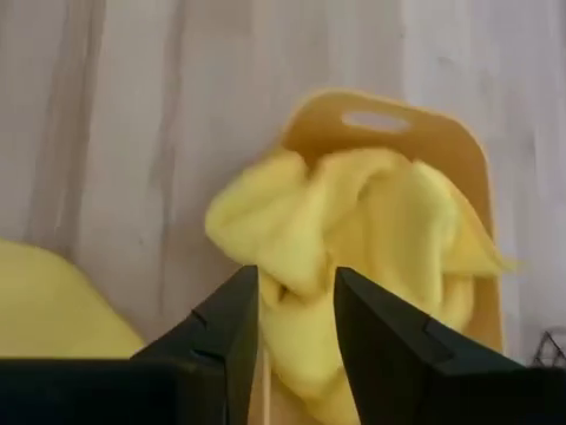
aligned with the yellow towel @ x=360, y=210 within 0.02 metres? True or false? False
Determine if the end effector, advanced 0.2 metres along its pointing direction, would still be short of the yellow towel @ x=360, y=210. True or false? False
